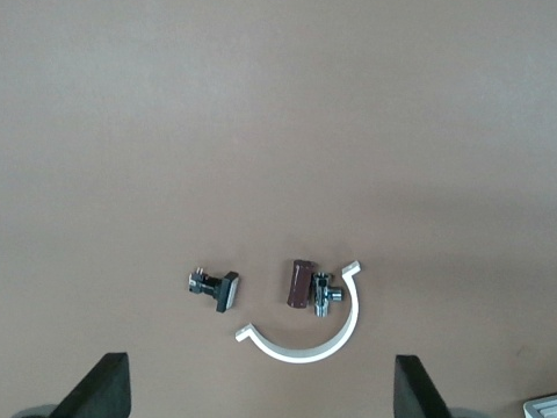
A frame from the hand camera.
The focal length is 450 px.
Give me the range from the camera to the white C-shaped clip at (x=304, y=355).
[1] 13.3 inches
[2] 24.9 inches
2
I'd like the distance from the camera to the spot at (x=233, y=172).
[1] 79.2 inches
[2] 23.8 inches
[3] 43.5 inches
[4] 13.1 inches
2
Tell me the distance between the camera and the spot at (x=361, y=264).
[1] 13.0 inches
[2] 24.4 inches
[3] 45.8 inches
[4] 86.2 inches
2
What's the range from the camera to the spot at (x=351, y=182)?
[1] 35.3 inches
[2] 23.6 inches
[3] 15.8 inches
2
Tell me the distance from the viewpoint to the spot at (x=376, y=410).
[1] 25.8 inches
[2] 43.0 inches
1
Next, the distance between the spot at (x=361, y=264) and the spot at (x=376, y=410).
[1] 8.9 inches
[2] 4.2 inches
1
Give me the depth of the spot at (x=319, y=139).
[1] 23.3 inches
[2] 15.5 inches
1
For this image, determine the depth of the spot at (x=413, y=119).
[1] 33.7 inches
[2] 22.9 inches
2
